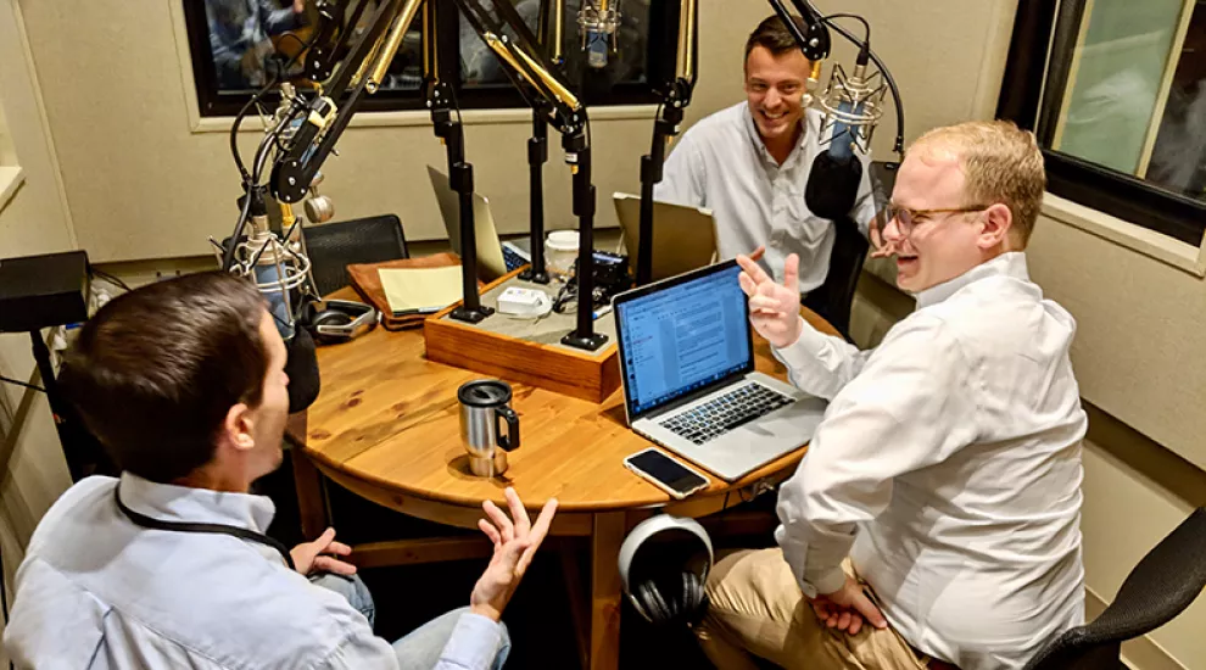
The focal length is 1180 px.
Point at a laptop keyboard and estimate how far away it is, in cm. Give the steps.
Location: (725, 412)
Edges: (662, 426), (782, 394)
Size in the image = √((782 - 662)² + (426 - 394)²) = 124 px
Actual size ≈ 19.6 cm
Depth = focal length × actual size / size in the image = 1180 × 19.6 / 124 = 186.5 cm
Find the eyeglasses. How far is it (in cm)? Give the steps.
Location: (909, 219)
Edges: (871, 228), (990, 205)
Size in the image = √((990 - 871)² + (228 - 205)²) = 121 px
Actual size ≈ 16.7 cm
Depth = focal length × actual size / size in the image = 1180 × 16.7 / 121 = 162.9 cm
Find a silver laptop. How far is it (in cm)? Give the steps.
Location: (705, 375)
Edges: (640, 288), (769, 461)
Size in the image = √((769 - 640)² + (461 - 288)²) = 216 px
Actual size ≈ 33.5 cm
Depth = focal length × actual size / size in the image = 1180 × 33.5 / 216 = 183.0 cm
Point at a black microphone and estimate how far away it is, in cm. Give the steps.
Location: (844, 140)
Edges: (826, 217), (865, 44)
Size in the image = √((865 - 826)² + (217 - 44)²) = 177 px
Actual size ≈ 29.7 cm
Depth = focal length × actual size / size in the image = 1180 × 29.7 / 177 = 198.0 cm
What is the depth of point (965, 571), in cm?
158.0
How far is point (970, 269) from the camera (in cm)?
158.7
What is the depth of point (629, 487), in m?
1.678
